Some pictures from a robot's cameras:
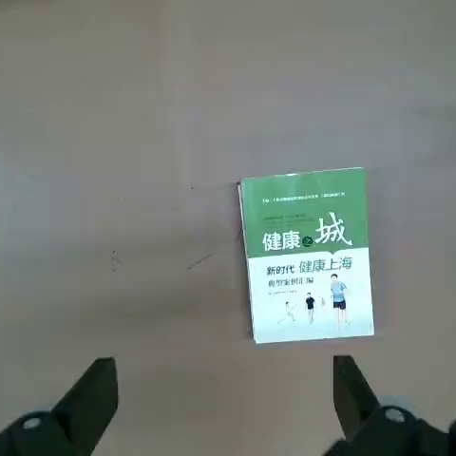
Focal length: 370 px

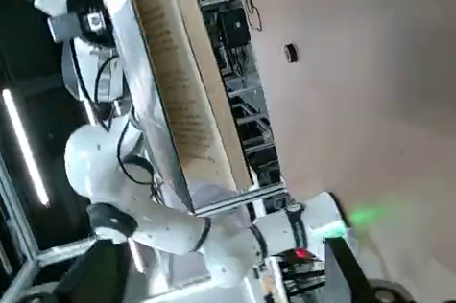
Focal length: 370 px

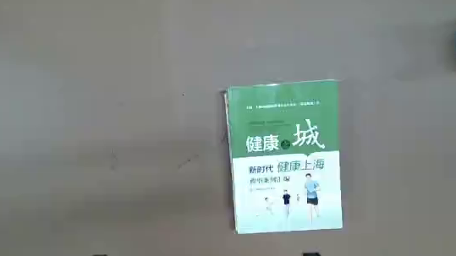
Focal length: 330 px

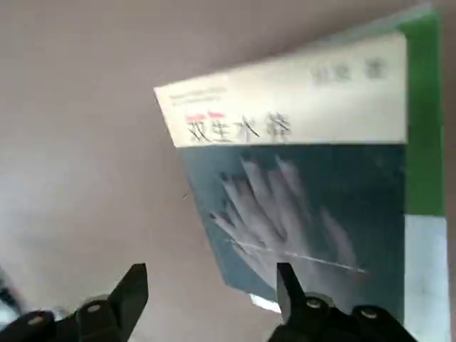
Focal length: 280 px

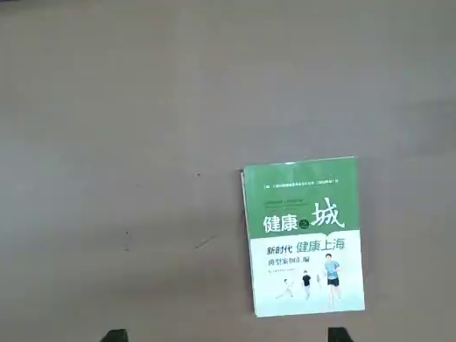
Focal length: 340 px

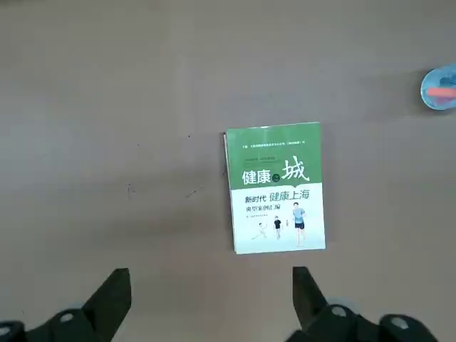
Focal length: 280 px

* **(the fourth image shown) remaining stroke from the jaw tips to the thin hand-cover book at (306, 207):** 4.1 cm
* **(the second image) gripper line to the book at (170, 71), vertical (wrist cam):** Up 6.9 cm
